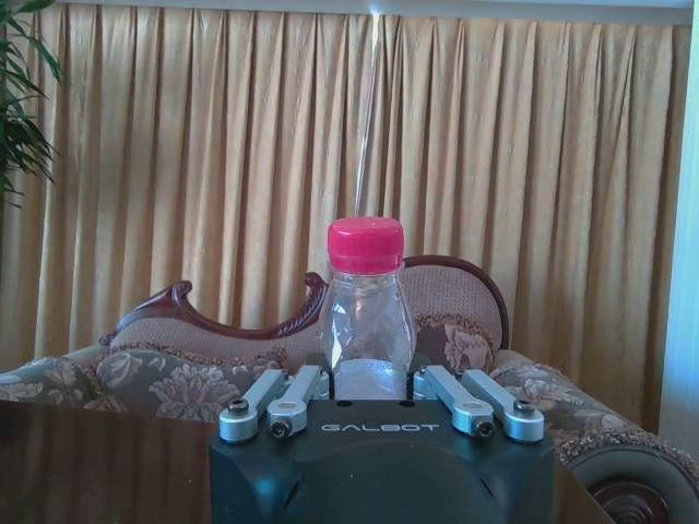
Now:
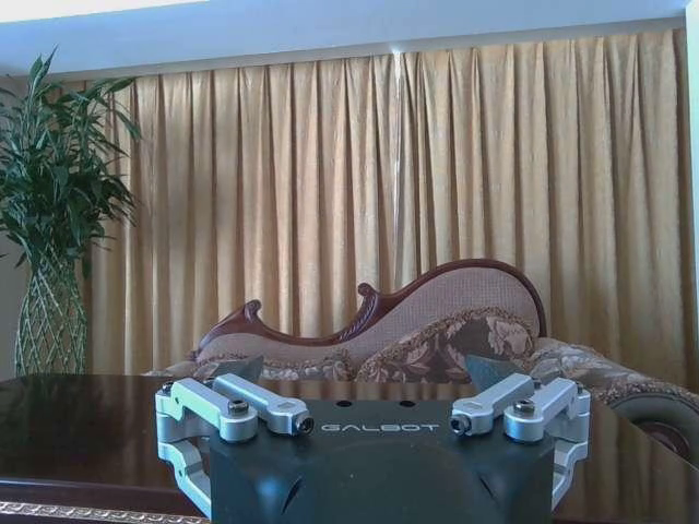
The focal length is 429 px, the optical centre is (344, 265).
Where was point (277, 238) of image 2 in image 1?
[223, 211]
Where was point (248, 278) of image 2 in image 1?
[187, 254]
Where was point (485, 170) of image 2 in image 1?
[460, 158]
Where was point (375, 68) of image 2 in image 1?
[350, 29]
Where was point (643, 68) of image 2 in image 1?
[638, 64]
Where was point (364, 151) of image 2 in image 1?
[329, 122]
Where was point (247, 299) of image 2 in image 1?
[183, 277]
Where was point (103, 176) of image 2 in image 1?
[9, 116]
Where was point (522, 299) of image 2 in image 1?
[486, 306]
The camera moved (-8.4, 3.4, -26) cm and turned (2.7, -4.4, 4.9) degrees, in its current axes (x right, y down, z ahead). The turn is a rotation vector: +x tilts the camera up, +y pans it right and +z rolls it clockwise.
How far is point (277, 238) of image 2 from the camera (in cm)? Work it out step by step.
Match in image 1: (223, 211)
Lens distortion: small
With the camera's turn undone = (223, 211) rotated by (-2.7, 4.4, -4.9) degrees = (255, 241)
Parallax in x = 255 - 277 = -22 px
Pixels from centre = 255 - 344 = -89 px
Depth = (focal length * move right - pixels from centre * move ahead) / parallax = (429 * (-8.4) - (-89) * (-26)) / (-22) = (-3603.6 - 2314) / (-22) = -5917.6 / (-22) = 269.0 cm
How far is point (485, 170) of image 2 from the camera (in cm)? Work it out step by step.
Match in image 1: (460, 158)
Lens distortion: small
With the camera's turn undone = (460, 158) rotated by (-2.7, 4.4, -4.9) degrees = (486, 166)
Parallax in y = 166 - 170 = -4 px, too small to triangulate
Estimated depth ~ 253.0 cm
